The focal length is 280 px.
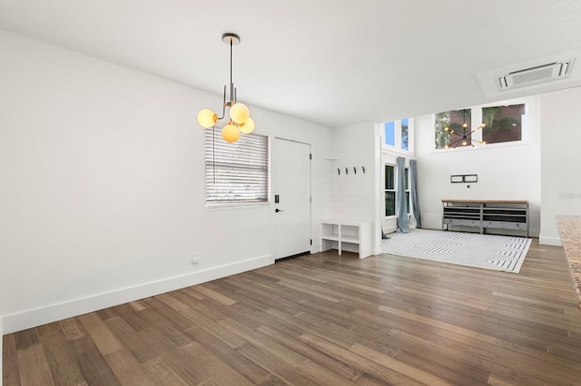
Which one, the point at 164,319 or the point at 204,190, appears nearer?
the point at 164,319

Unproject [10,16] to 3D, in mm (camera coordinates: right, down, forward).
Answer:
(-2246, -1423, 2289)

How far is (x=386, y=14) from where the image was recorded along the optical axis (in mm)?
2220

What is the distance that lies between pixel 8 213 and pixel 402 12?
370 centimetres

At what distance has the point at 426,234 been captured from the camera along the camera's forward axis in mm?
7564

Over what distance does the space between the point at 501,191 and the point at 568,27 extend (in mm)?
6365

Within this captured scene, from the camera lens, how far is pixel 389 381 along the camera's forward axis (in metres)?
1.78

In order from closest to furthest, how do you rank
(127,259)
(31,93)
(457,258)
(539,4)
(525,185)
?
(539,4)
(31,93)
(127,259)
(457,258)
(525,185)

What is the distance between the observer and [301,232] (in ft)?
17.5

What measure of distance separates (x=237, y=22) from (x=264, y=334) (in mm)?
2634

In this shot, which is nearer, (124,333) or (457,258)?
(124,333)

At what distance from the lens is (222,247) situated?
13.2 ft

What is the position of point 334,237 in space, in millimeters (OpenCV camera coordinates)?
(880, 882, 5538)

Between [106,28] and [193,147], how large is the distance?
1.54 metres

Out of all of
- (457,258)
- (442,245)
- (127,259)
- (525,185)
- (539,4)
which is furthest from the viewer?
(525,185)

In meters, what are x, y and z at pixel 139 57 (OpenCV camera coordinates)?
(-1.56, -1.40, 2.93)

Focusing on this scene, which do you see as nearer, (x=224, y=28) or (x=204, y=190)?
(x=224, y=28)

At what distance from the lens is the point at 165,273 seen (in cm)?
344

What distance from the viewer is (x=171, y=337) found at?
2.36 metres

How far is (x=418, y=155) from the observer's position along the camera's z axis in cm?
915

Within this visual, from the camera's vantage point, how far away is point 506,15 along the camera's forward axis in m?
2.20

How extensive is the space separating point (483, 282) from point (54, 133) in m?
5.16

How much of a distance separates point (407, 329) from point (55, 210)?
344 centimetres
